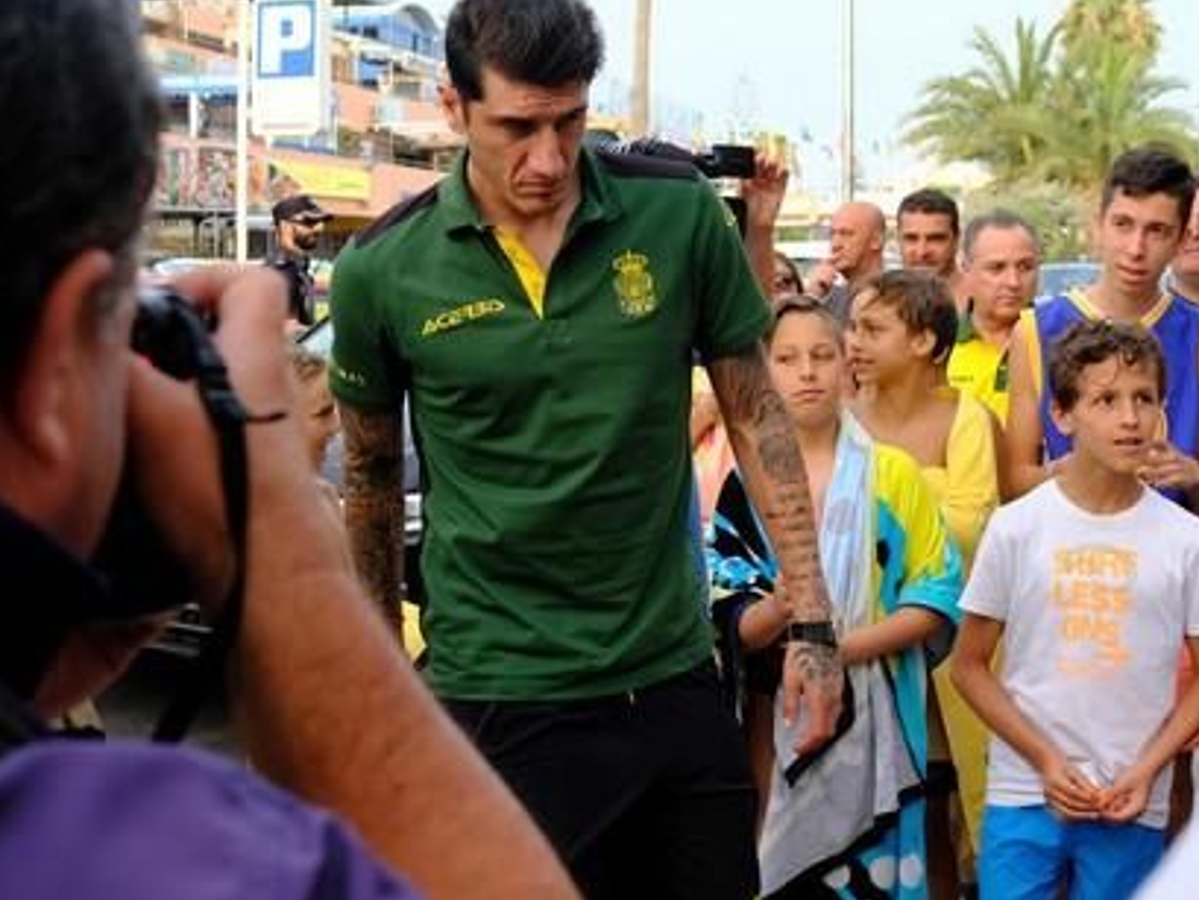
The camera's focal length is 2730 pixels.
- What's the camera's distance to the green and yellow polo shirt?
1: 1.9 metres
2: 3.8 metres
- 2
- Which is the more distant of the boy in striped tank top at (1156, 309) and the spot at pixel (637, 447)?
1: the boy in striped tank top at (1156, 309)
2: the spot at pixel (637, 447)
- 1
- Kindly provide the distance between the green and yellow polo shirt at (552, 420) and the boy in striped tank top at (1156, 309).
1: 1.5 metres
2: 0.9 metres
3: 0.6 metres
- 1
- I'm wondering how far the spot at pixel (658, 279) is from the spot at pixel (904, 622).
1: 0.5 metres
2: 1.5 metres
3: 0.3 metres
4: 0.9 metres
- 4
